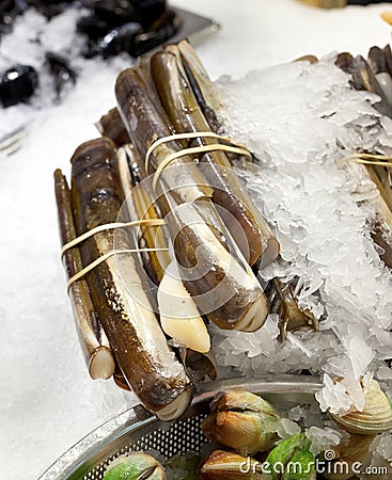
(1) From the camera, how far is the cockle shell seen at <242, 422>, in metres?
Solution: 0.491 m
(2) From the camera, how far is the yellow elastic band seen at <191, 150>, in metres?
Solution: 0.542 m
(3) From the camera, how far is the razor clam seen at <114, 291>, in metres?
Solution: 0.518 m
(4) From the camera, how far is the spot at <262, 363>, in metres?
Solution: 0.530 m
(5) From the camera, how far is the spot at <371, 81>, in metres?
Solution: 0.610 m
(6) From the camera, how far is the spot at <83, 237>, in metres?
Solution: 0.548 m
